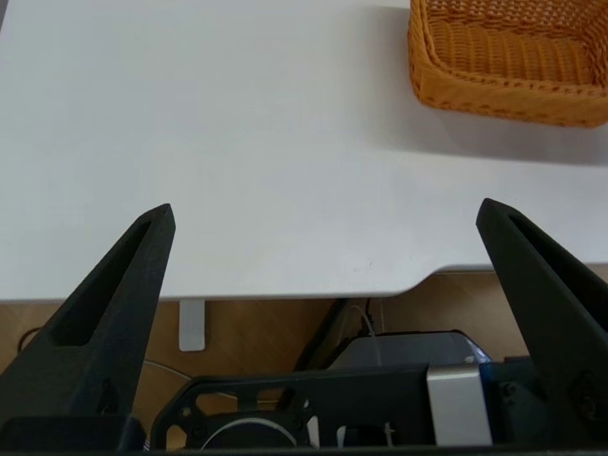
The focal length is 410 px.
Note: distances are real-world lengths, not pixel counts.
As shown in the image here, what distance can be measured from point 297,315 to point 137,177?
0.72 meters

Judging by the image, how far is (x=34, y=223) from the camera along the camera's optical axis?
0.35 m

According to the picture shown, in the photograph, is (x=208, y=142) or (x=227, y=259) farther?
(x=208, y=142)

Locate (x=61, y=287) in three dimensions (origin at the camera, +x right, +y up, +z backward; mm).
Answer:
(-204, -50, -339)

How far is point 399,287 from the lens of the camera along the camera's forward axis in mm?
382

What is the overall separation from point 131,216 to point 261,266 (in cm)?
12.7

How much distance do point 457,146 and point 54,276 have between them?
415 millimetres

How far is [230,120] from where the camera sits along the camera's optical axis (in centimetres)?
41.8

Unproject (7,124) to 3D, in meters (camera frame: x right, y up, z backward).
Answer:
(-0.278, 0.097, -0.380)

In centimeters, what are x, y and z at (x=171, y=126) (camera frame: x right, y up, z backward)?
(-13.1, 10.0, -40.6)

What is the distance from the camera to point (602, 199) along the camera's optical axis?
452 millimetres

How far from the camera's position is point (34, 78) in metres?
0.40

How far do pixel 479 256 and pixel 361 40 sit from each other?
11.04 inches

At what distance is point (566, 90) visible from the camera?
14.94 inches

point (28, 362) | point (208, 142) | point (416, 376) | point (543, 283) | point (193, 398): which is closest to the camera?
point (28, 362)

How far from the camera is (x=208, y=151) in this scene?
402 millimetres

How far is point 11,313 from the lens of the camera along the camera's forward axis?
0.96m

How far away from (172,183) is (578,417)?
0.36 m

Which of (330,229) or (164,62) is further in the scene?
(164,62)

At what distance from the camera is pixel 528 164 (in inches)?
17.82

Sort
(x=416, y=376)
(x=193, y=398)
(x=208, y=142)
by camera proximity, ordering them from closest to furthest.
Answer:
(x=193, y=398), (x=416, y=376), (x=208, y=142)

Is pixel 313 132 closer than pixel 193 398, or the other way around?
pixel 193 398

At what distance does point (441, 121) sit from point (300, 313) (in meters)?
0.69
